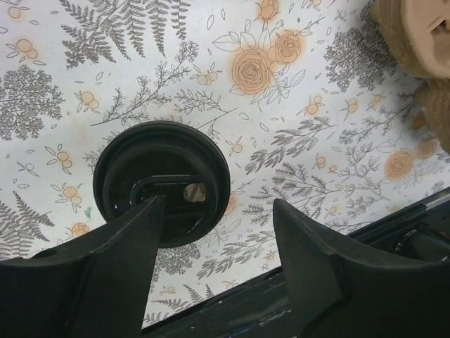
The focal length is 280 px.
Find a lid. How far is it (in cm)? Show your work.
Location: (167, 160)
Opposite edges: (103, 151), (224, 210)
Size in pixels = sqrt((224 - 103)^2 + (210 - 151)^2) = 135 px
True size: about 8.7 cm
Distance = focal length * true size / size in pixels = 280 * 8.7 / 135 = 18.0 cm
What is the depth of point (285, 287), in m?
0.365
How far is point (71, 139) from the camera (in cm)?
25.5
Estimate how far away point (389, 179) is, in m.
0.340
